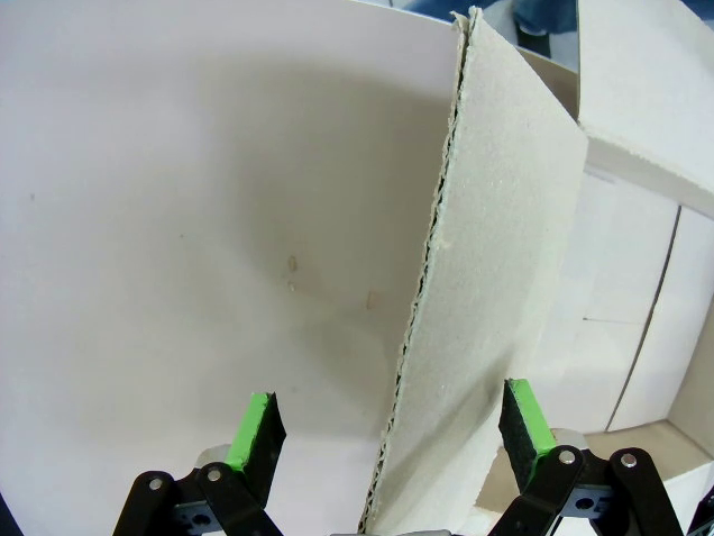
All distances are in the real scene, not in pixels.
The spot at <140, 396> and the spot at <28, 317> are 107 mm apart.
In the real scene, the spot at <360, 508> and the spot at <168, 115> are separated by 348 mm, point to point.
The picture puts the spot at <70, 24> at a depth of 184 mm.
Looking through the camera, the spot at <28, 317> is about 231 mm away.
The spot at <168, 115> lies at roughly 216 mm from the camera.
The spot at <140, 396> is at a depth of 261 mm.
